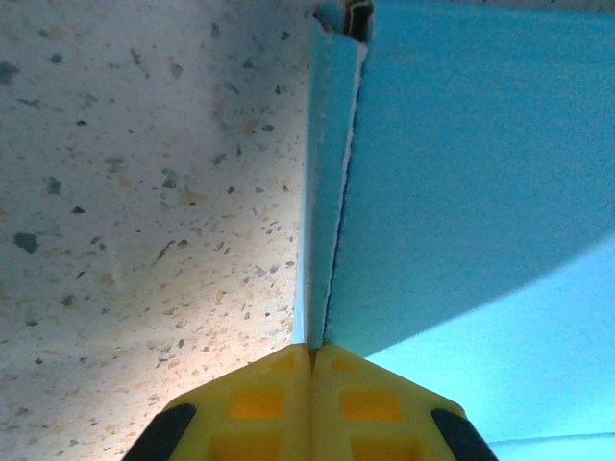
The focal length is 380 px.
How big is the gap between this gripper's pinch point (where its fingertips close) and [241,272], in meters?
0.030

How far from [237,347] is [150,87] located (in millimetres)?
77

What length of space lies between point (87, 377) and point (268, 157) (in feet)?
0.224

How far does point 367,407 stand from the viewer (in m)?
0.071

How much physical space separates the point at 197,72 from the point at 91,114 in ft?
0.063

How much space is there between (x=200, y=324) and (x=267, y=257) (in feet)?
0.083

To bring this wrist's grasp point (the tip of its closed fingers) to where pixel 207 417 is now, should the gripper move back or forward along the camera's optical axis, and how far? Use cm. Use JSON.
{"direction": "back", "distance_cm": 3.3}

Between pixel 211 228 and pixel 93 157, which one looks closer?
pixel 93 157

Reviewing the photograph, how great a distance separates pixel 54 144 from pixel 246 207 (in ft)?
0.130

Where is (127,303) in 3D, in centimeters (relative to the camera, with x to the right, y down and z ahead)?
(-4.1, 1.7, 8.4)

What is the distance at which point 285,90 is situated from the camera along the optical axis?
7.8cm

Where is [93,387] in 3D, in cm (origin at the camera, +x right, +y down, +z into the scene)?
(-5.3, 3.9, 9.1)

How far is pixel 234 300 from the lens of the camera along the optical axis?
0.102m

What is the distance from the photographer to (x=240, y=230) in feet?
0.298

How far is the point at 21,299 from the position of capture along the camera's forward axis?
7.1cm

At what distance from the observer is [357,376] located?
74 millimetres

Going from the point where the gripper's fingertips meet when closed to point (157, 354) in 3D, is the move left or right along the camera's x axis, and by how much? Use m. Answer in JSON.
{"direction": "left", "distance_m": 0.040}

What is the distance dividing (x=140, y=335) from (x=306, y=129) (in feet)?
0.209

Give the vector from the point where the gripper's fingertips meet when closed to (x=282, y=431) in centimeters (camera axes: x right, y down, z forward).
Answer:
(-0.5, -0.3, -3.6)

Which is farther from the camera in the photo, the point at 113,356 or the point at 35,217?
the point at 113,356

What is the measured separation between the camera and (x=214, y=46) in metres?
0.066

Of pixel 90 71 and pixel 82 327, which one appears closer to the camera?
pixel 90 71

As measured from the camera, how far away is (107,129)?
6.4 cm

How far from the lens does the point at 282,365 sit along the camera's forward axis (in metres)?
0.079

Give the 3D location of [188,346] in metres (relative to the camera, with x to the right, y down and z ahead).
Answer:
(-0.032, 0.032, 0.102)
